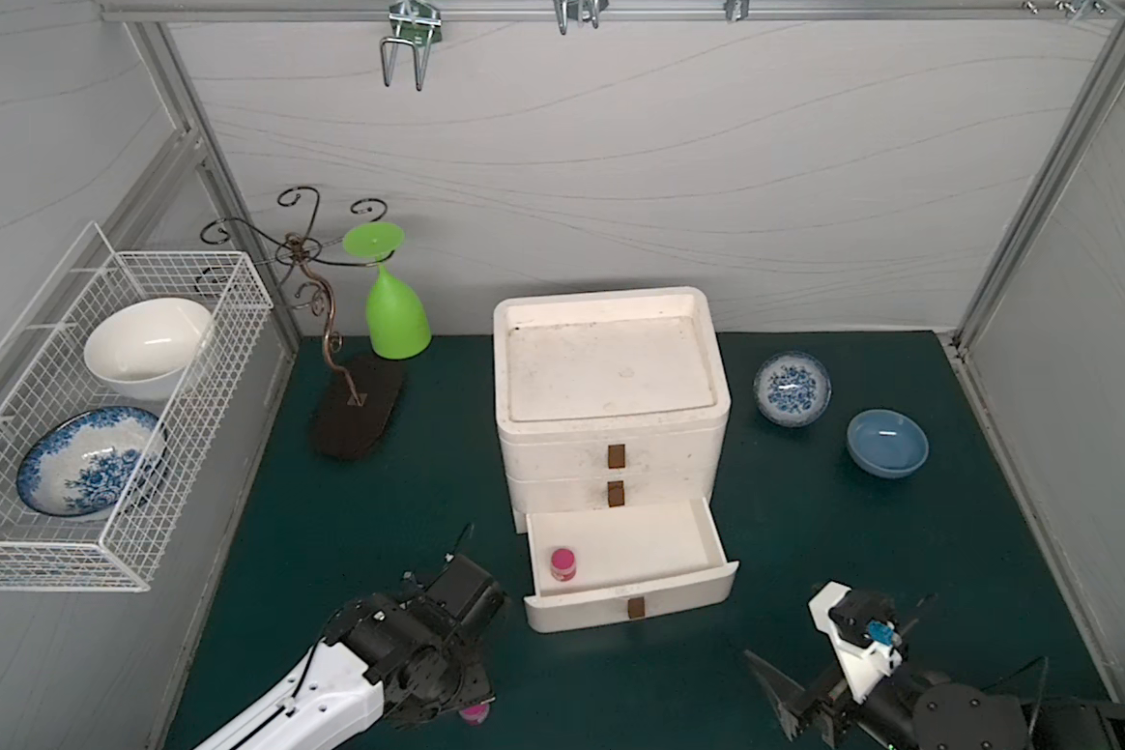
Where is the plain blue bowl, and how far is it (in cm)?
(890, 444), 107.6 cm
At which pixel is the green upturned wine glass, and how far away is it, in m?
(396, 326), 0.945 m
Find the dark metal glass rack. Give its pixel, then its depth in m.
(345, 423), 1.101 m
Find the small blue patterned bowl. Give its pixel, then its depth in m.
(793, 389), 1.143 m
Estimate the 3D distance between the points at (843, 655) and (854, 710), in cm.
6.2
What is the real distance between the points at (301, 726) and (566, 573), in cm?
46.0
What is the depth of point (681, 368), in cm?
87.3
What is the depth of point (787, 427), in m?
1.115
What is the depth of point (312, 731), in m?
0.490
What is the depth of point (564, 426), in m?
0.804
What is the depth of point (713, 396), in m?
0.840
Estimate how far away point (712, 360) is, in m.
0.858
